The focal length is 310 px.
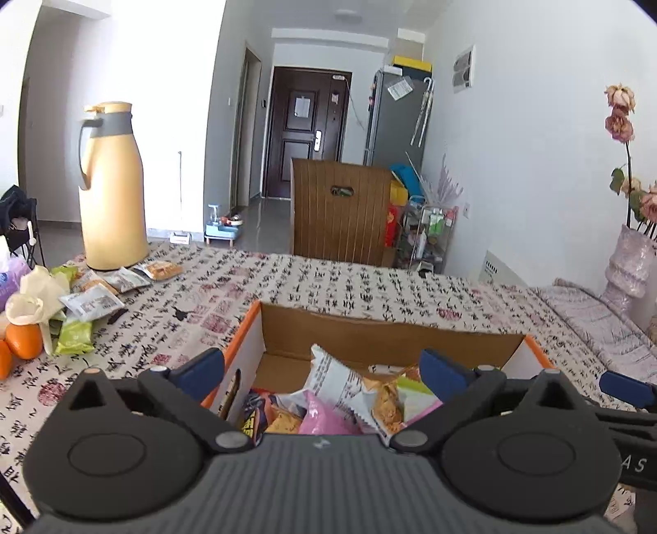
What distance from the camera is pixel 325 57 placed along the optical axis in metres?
3.700

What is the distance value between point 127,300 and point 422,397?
1.384 feet

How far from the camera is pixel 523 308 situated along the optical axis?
0.530 metres

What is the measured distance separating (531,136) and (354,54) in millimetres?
3729

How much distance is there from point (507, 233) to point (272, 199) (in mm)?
3663

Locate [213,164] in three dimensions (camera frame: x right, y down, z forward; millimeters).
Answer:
(-1029, -1039, 2636)

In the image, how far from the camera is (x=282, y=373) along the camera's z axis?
1.049 feet

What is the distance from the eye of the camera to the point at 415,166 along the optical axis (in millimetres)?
2770

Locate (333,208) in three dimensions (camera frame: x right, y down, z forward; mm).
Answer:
(39, -245, 1110)

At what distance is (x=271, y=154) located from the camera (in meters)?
4.379

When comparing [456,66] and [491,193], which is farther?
[456,66]

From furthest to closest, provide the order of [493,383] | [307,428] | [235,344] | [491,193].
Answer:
[491,193], [235,344], [307,428], [493,383]

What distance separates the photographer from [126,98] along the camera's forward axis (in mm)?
2077

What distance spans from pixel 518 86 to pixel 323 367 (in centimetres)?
163.7

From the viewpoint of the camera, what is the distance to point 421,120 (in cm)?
259.5

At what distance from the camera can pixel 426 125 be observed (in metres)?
2.608

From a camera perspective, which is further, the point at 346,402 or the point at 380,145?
the point at 380,145

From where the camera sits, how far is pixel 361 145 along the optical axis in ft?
14.068

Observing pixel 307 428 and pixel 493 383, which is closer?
pixel 493 383

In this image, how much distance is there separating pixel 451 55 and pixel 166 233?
3.001m

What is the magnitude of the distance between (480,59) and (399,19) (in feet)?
5.799

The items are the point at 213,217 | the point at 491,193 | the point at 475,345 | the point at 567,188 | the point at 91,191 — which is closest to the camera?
the point at 475,345

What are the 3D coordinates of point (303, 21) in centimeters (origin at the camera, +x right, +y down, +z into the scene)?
(-25.6, -335.1, 302.5)
